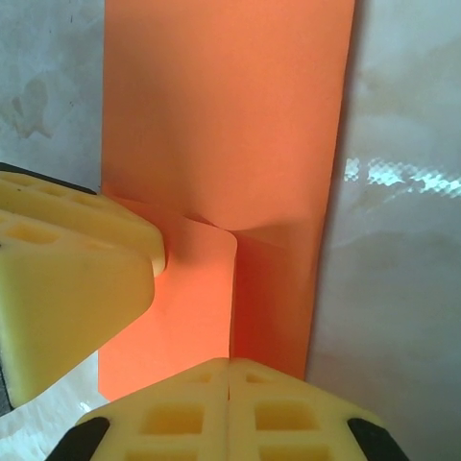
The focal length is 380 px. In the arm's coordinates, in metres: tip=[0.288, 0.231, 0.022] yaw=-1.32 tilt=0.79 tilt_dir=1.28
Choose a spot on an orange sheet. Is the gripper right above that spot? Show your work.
Orange sheet: pixel (223, 88)
Going straight down, the gripper lands at: (253, 365)
Error right in the image ≈ -0.009 m
Error up in the image ≈ 0.074 m
Image right, in the arm's axes = (cos(yaw), sin(yaw)) = (cos(-1.32), sin(-1.32)) = (0.248, -0.969)
Image up, in the arm's axes = (-sin(yaw), cos(yaw)) = (0.969, 0.248)
Move = error right × image right + error up × image up = -0.009 × (0.248, -0.969) + 0.074 × (0.969, 0.248) = (0.069, 0.027) m
Goal = tip + move = (0.288, 0.231) + (0.069, 0.027) = (0.357, 0.258) m
Distance to move = √(0.069² + 0.027²) = 0.074 m
Lined up (within 0.02 m)? 0.074 ≥ 0.02, so no
